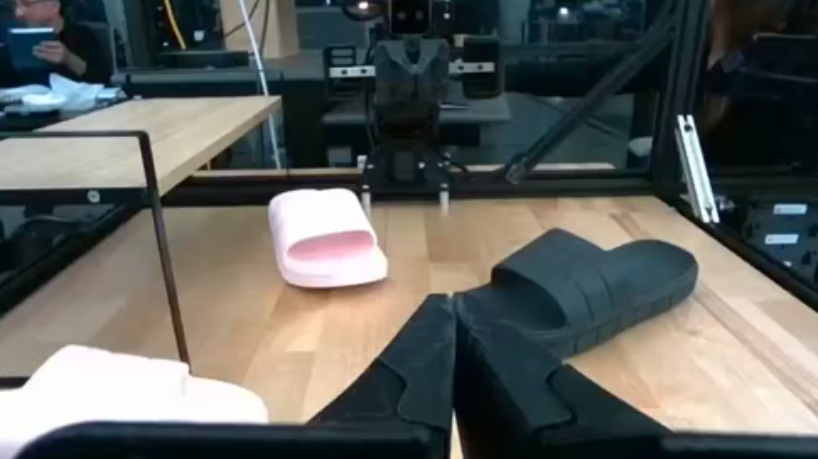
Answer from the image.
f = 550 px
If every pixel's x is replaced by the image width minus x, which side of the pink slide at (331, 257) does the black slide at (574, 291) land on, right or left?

Left.

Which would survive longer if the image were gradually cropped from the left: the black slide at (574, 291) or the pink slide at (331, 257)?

The black slide.

